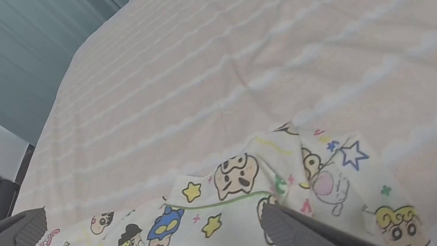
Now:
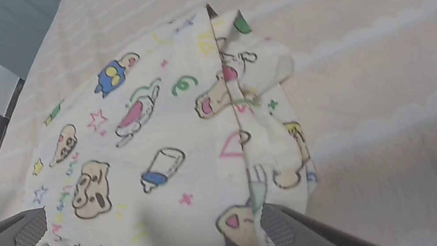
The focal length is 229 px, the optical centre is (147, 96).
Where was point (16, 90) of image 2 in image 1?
[26, 155]
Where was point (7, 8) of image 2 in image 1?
[15, 81]
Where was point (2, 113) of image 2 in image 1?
[12, 178]
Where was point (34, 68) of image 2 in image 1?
[33, 161]
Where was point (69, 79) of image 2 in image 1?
[56, 189]
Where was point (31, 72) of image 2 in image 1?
[31, 164]
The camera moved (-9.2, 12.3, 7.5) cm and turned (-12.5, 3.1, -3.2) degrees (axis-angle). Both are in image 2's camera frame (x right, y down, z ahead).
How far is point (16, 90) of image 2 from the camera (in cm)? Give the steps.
Match in image 1: (26, 155)
Lens distortion: too large to triangulate
Estimated depth ~ 205.4 cm
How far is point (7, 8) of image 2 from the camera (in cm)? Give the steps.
Match in image 1: (15, 81)
Lens distortion: too large to triangulate
Estimated depth ~ 154.2 cm
